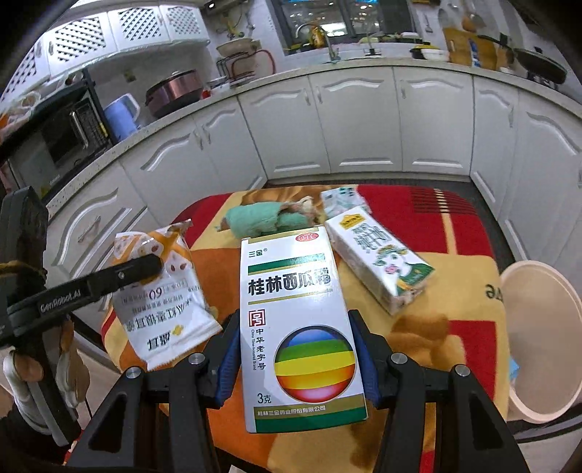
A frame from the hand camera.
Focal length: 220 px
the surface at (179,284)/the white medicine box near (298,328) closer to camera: The white medicine box near (298,328)
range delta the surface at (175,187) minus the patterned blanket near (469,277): 61.2 centimetres
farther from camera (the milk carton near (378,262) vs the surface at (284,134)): The surface at (284,134)
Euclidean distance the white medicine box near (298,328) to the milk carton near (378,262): 11.9 centimetres
